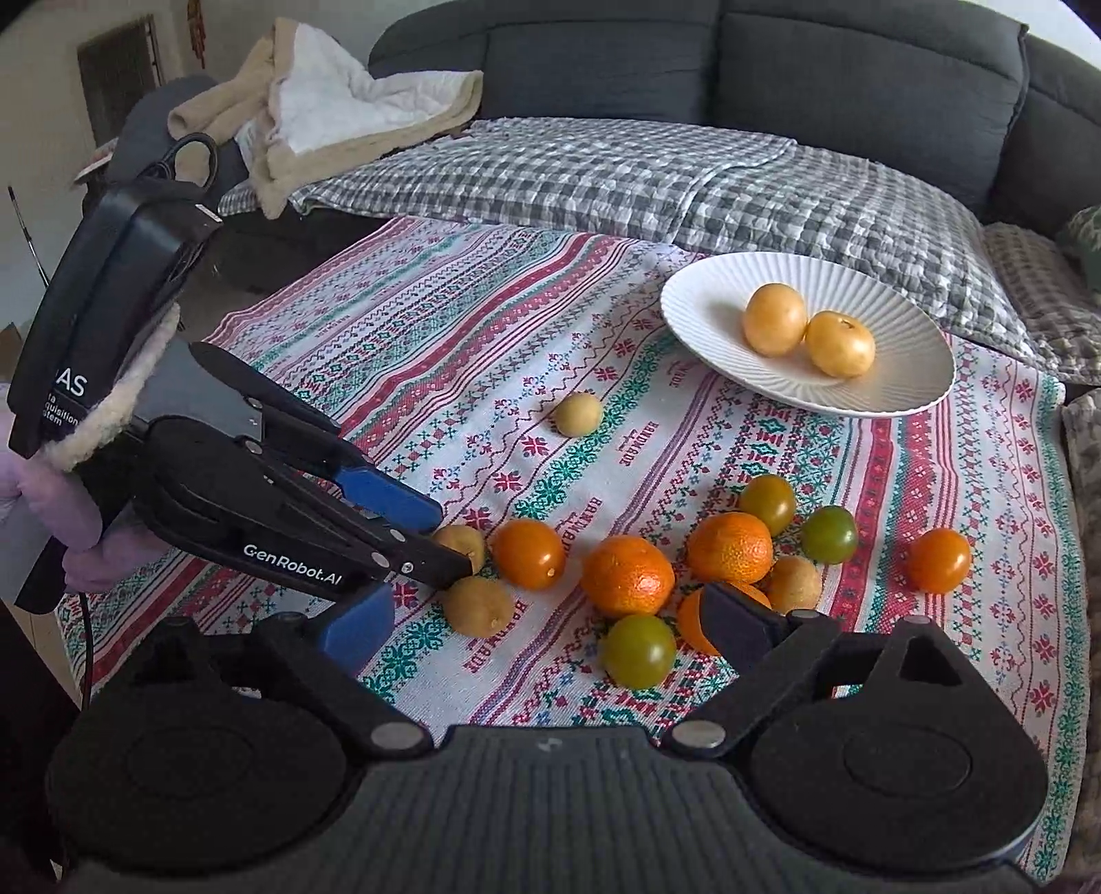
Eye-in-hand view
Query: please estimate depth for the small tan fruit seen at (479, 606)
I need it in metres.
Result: Estimated at 0.207 m.
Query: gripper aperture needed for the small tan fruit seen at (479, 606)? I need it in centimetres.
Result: Something like 2.9 cm.
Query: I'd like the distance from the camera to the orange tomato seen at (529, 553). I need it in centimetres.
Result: The camera is 21.8 cm from the orange tomato seen at (529, 553).
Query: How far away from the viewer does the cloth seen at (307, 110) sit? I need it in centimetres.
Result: Estimated at 95.4 cm.
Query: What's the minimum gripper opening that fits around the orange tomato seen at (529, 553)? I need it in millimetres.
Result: 35 mm
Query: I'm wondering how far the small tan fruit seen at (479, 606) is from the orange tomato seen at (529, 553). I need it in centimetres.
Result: Straight line: 3.1 cm.
